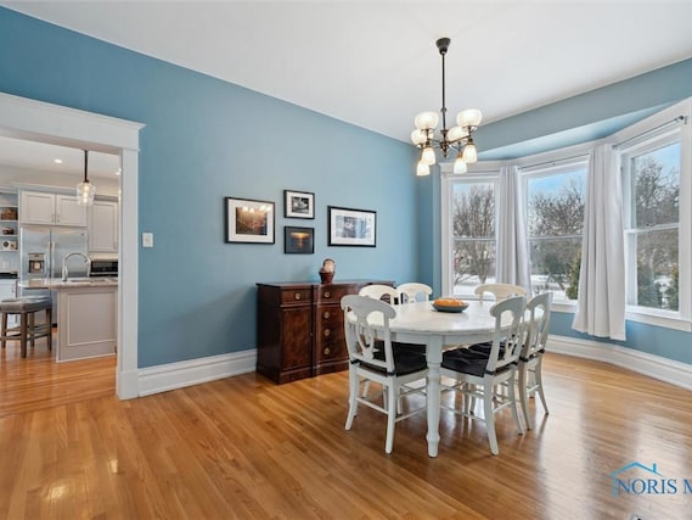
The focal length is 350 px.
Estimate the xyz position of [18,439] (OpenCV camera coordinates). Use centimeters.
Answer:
(-207, 113, 223)

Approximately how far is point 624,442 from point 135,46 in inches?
180

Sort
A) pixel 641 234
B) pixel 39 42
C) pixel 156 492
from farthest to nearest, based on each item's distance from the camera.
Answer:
1. pixel 641 234
2. pixel 39 42
3. pixel 156 492

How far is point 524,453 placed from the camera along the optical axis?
2.04m

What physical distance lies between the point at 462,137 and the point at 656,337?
2.86m

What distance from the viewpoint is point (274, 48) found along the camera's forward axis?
287 cm

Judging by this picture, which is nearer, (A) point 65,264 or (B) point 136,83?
(B) point 136,83

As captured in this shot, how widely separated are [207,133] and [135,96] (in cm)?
61

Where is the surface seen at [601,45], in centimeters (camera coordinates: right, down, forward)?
(209, -175, 281)

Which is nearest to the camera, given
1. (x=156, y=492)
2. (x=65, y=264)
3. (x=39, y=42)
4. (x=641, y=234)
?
(x=156, y=492)

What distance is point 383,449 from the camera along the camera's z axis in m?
2.10

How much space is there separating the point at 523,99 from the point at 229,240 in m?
3.48

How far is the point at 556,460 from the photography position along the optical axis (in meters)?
1.96

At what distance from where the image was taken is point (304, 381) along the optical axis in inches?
129

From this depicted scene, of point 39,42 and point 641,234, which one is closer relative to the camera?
point 39,42

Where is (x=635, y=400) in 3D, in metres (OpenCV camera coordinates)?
(2.34, 1.13, 2.78)

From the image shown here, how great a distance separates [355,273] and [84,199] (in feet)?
12.4

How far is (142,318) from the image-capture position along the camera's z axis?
2.98m

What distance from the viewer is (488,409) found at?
2.06 m

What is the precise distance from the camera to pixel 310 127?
4.01 meters

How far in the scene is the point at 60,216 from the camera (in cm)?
606

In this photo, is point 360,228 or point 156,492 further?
point 360,228

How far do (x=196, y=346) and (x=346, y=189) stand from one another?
8.06ft
